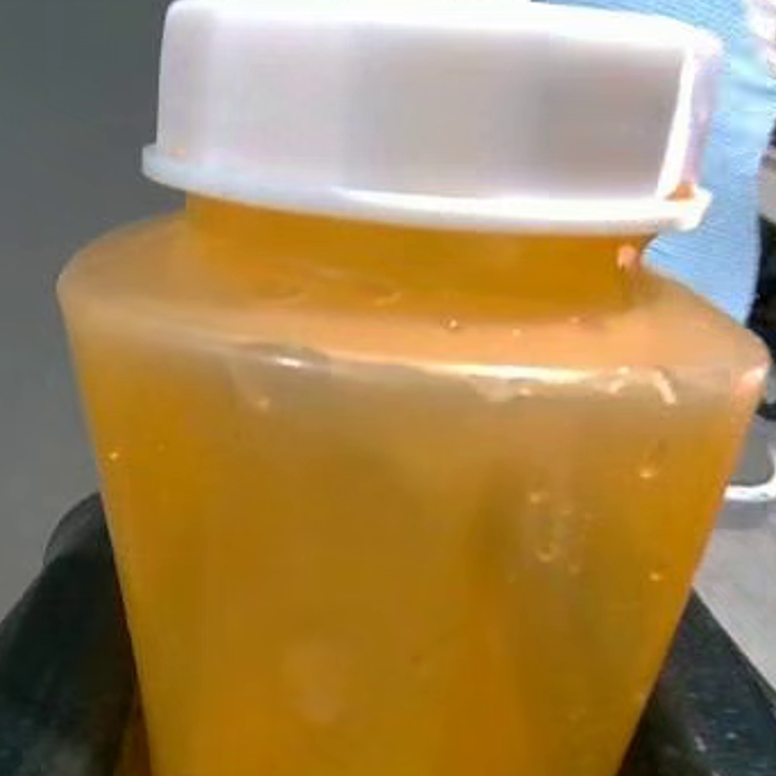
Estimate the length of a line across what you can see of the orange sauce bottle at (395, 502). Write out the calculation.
Physical size ≈ 4.0 cm
Opposite edges: (105, 502), (720, 502)
Size in pixels = 720 − 105 = 615 px
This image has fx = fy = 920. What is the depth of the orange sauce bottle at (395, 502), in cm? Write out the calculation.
Distance from the camera = focal length × physical size ÷ size in pixels = 920 × 4.0 ÷ 615 = 6.0 cm
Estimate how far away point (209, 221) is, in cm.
6.2
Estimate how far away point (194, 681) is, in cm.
6.1
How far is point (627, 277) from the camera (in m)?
0.06
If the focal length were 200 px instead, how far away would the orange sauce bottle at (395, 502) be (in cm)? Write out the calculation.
Distance from the camera = focal length × physical size ÷ size in pixels = 200 × 4.0 ÷ 615 = 1.3 cm
